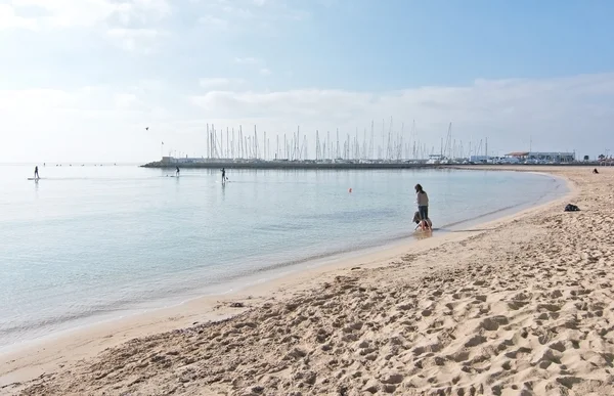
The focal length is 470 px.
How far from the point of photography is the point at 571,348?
486 centimetres

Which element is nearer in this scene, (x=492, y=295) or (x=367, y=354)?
(x=367, y=354)

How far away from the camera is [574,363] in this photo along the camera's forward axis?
4.50 meters

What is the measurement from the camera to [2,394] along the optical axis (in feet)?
18.2

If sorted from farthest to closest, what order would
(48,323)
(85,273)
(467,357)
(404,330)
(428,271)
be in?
(85,273)
(428,271)
(48,323)
(404,330)
(467,357)

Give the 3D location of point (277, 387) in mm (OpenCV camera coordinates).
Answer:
(-294, 1905, 4773)

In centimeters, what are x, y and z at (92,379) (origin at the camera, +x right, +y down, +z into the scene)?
(-251, 212, 555)

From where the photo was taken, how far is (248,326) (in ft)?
23.2

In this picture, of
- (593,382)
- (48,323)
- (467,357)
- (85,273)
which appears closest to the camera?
(593,382)

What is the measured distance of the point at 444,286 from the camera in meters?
8.28

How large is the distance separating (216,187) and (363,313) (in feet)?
179

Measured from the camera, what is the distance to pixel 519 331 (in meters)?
5.43

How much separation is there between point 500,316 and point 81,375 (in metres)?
5.23

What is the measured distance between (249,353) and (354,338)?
133 cm

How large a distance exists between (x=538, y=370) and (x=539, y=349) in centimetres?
51

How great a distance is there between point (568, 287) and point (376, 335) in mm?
3331

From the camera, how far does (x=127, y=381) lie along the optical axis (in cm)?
532

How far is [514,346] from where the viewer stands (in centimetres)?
504

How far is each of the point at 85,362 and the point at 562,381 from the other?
5.66 m

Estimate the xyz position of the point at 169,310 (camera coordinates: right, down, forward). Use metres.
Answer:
(-2.65, 2.17, 9.13)

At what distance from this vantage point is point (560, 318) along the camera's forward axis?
570cm

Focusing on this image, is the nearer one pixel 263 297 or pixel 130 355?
pixel 130 355

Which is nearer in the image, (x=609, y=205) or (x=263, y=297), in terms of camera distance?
(x=263, y=297)
